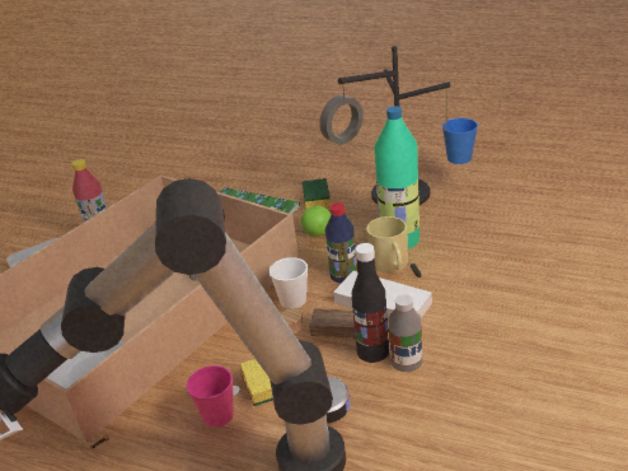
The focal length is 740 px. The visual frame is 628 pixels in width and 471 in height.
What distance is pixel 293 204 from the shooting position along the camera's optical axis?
1.80m

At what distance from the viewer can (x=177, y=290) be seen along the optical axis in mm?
1572

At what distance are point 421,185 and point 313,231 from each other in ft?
1.07

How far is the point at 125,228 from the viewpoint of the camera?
1.72 m

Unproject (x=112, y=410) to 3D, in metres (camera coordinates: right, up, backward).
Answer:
(-0.350, -0.303, -1.269)

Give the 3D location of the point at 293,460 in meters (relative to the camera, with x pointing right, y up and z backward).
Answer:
(-0.032, -0.344, -1.117)

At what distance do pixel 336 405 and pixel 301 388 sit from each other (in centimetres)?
21.6

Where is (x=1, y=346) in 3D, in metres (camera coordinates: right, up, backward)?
(-0.628, -0.224, -1.476)

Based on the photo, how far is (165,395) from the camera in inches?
51.77

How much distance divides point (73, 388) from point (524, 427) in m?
0.73

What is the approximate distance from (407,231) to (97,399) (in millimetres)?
728

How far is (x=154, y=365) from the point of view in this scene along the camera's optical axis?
1.33m

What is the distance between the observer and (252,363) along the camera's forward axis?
131.5 centimetres

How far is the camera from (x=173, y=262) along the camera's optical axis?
86.5 centimetres

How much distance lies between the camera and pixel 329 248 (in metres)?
1.50

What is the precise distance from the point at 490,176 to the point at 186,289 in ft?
2.64

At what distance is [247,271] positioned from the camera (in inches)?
36.62
